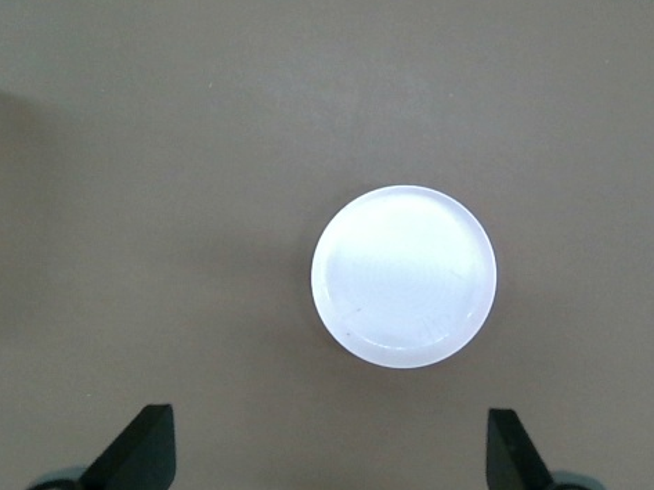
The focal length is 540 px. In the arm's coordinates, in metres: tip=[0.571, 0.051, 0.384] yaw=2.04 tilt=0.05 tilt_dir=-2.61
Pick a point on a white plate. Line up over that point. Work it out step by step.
White plate: at (403, 262)
Going straight down, the gripper lands at: (358, 259)
Offset right in the picture ≈ 0.046 m
Offset up in the picture ≈ -0.003 m
Picture right, in the arm's axes = (cos(yaw), sin(yaw)) = (cos(2.04), sin(2.04)) = (-0.452, 0.892)
Picture up, in the arm's axes = (-sin(yaw), cos(yaw)) = (-0.892, -0.452)
Move = offset right * picture right + offset up * picture up = 0.046 * (-0.452, 0.892) + (-0.003) * (-0.892, -0.452) = (-0.018, 0.042) m
Goal = tip + move = (0.571, 0.051) + (-0.018, 0.042) = (0.553, 0.093) m
Length of the move = sqrt((-0.018)^2 + 0.042^2) = 0.046 m
Lined up before moving (within 0.02 m)? 0.046 >= 0.02, so no
